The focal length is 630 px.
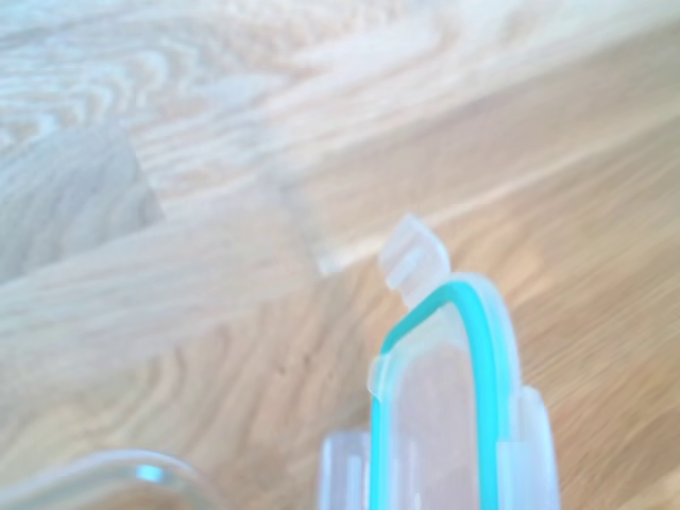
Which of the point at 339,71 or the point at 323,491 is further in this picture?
the point at 339,71

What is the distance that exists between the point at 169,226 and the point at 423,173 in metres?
0.117

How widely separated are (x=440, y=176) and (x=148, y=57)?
141mm

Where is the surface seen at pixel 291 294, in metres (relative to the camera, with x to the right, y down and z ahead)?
(-0.025, 0.016, 0.273)

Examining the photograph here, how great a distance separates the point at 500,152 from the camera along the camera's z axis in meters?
0.308

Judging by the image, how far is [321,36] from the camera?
30.1 centimetres

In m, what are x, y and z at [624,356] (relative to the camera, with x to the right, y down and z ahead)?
(0.128, 0.045, 0.298)

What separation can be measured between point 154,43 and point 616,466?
27.8cm

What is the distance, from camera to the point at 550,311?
295mm

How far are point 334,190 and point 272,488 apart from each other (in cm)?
12.9

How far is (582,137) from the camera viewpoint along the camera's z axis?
319 millimetres

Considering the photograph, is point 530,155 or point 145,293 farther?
point 530,155

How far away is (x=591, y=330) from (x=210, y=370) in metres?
0.173

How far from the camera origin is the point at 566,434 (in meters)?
0.286

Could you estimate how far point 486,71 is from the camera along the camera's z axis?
31.6cm

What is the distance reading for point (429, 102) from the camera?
0.306 metres

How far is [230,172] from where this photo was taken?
0.278 meters

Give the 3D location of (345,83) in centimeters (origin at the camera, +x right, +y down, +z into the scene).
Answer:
(-0.1, -8.2, 29.9)

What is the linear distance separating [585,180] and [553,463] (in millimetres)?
135

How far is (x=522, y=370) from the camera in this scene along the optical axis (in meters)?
0.287
